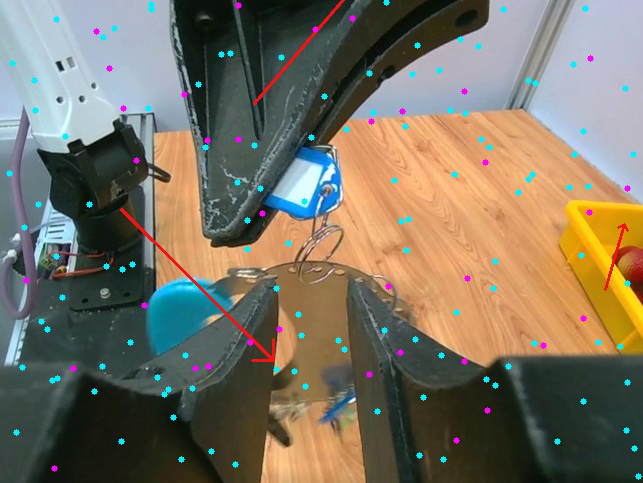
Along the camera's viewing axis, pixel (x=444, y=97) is 85.3 centimetres out.
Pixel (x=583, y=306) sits 50.4 centimetres from the camera.
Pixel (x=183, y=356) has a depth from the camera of 8.3 centimetres.
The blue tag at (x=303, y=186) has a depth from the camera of 13.6 centimetres.
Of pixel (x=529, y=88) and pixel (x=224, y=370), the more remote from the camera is pixel (x=529, y=88).
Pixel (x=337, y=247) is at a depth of 53.2 centimetres.
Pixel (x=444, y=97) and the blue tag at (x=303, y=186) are 80.5 centimetres apart.
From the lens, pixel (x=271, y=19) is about 14.1 centimetres away.
